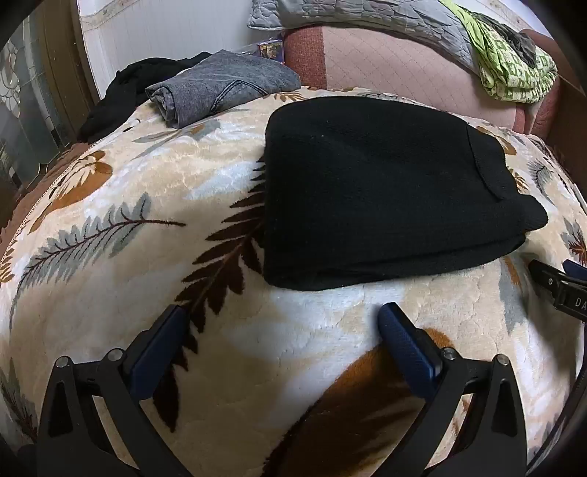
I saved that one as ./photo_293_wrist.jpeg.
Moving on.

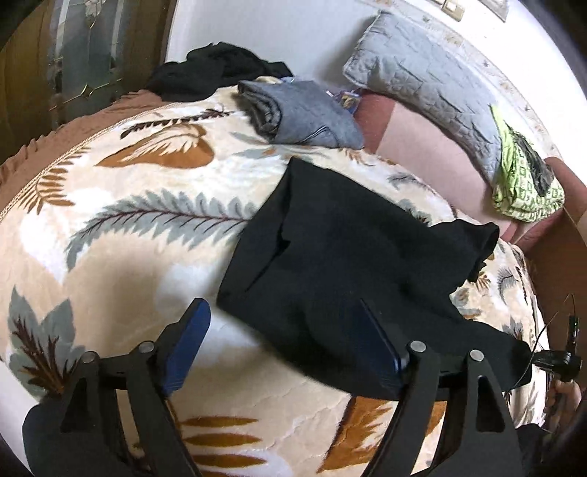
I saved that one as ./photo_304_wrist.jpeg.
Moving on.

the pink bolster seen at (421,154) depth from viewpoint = 527 mm
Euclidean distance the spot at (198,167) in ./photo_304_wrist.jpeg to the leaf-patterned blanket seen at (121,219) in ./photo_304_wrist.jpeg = 120 mm
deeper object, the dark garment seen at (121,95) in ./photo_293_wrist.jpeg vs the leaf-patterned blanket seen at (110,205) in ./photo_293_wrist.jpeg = the dark garment
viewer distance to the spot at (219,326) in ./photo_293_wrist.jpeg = 105 mm
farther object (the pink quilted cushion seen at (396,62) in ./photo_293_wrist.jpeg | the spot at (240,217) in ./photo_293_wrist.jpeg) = the pink quilted cushion seen at (396,62) in ./photo_293_wrist.jpeg
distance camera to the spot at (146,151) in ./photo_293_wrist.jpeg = 242 mm
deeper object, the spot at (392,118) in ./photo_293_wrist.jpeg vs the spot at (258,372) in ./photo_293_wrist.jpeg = the spot at (392,118) in ./photo_293_wrist.jpeg
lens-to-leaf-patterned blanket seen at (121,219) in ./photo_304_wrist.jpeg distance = 174 mm
